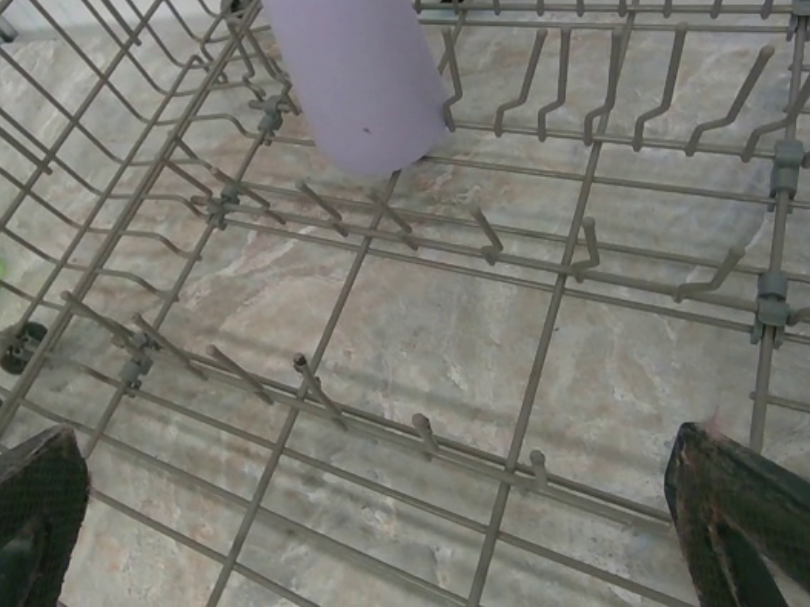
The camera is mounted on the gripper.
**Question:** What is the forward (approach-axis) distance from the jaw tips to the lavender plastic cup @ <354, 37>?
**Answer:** Something like 218 millimetres.

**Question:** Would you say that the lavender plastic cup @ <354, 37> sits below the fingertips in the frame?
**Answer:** No.

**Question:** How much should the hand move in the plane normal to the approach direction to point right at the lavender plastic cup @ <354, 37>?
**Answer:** It's 9 millimetres to the left and 35 millimetres up in the gripper's frame.

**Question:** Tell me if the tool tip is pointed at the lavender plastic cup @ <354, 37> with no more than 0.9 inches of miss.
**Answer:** no

